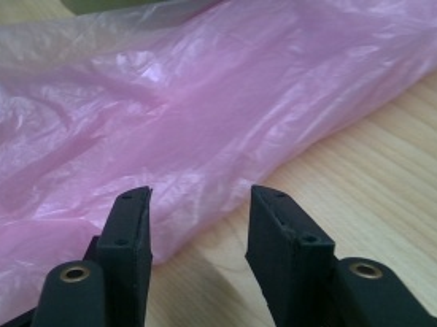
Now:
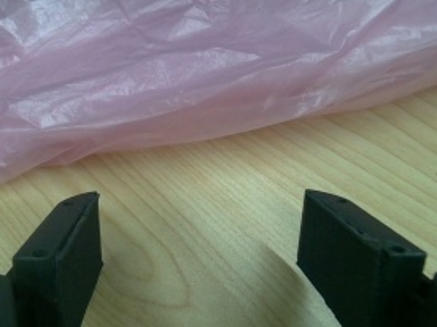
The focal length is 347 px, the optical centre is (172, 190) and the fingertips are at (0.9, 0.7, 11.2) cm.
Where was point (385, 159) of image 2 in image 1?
[431, 164]
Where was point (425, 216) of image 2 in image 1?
out of view
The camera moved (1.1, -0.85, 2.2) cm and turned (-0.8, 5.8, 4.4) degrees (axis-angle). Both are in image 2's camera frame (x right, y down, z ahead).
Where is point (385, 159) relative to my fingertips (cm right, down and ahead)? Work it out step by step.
Match in image 1: (431, 164)
Lens distortion: small
With the camera's turn undone = (431, 164) rotated by (0.8, -5.8, -4.4) degrees = (378, 144)
Disparity in y = 144 - 159 = -15 px
Pixels from centre = 144 - 190 = -46 px
Depth = (focal length · move down - pixels from centre · move ahead) / disparity = (347 · (-0.85) - (-46) · 2.2) / (-15) = (-294.95 - (-101.2)) / (-15) = -193.75 / (-15) = 12.9 cm
Right of the camera = (x - centre x) · depth / focal length = (385 - 172) · 12.9 / 347 = 7.9 cm
Down from the camera = (y - centre y) · depth / focal length = (159 - 190) · 12.9 / 347 = -1.2 cm
Offset = (right, down, depth) - fingertips = (7.9, -1.2, 12.9) - (0.9, 0.7, 11.2) = (7.0, -1.9, 1.7) cm
Would closing now pinch that exact spot? no
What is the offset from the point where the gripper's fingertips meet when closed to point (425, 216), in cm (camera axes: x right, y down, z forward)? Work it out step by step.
Match in image 1: out of view, so can't triangulate
Depth ≈ 12.0 cm
Right of the camera = (x - centre x) · depth / focal length = (425 - 172) · 12.0 / 347 = 8.7 cm
Down from the camera = (y - centre y) · depth / focal length = (216 - 190) · 12.0 / 347 = 0.9 cm
Offset = (right, down, depth) - fingertips = (8.7, 0.9, 12.0) - (0.9, 0.7, 11.2) = (7.8, 0.2, 0.8) cm
Would closing now pinch that exact spot? no
